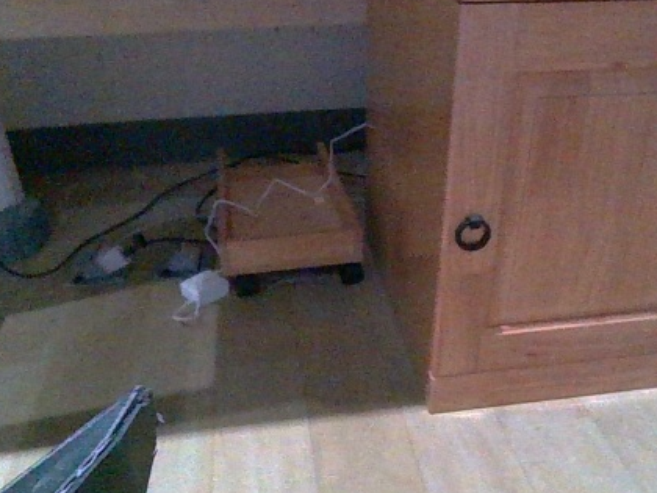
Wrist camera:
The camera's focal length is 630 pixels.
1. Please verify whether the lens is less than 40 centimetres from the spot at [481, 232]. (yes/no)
no
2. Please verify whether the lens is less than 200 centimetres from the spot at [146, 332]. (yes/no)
yes
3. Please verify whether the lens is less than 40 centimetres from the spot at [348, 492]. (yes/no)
no
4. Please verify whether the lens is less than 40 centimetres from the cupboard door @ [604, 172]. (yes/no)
no
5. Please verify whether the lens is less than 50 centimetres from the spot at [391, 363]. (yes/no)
no
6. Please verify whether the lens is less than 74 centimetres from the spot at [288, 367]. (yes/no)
no
